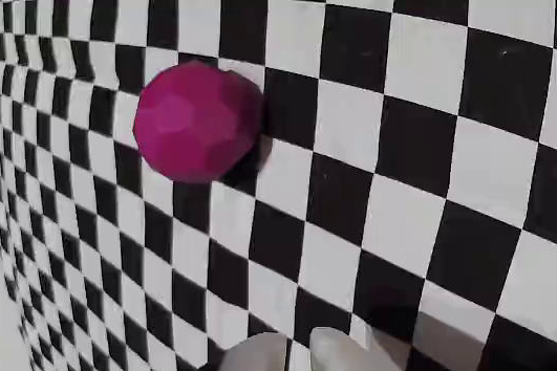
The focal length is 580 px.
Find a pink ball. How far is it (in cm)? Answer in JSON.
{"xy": [196, 125], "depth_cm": 13.8}
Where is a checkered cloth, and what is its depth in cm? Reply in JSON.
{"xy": [397, 212], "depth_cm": 13.4}
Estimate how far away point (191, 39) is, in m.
0.170
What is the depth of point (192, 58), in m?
0.172
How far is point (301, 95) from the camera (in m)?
0.145
